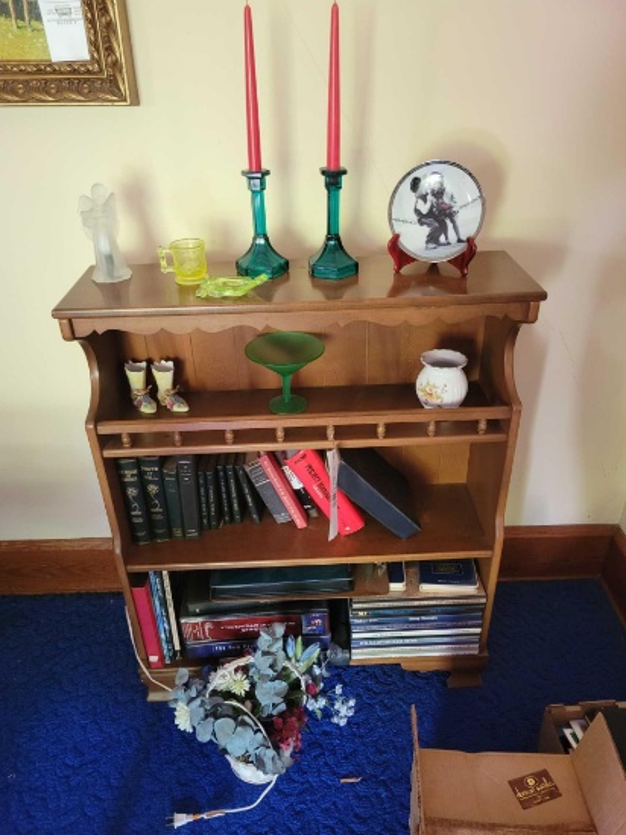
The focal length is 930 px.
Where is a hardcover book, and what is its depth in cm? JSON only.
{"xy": [252, 624], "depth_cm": 185.1}
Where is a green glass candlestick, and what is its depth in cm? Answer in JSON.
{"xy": [333, 242], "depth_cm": 157.7}
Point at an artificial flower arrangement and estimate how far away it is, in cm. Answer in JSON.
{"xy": [259, 705], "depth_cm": 167.7}
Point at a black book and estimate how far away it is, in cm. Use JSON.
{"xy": [280, 580], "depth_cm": 181.7}
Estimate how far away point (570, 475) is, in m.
2.005
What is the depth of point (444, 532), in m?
1.801
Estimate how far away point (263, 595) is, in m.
1.822
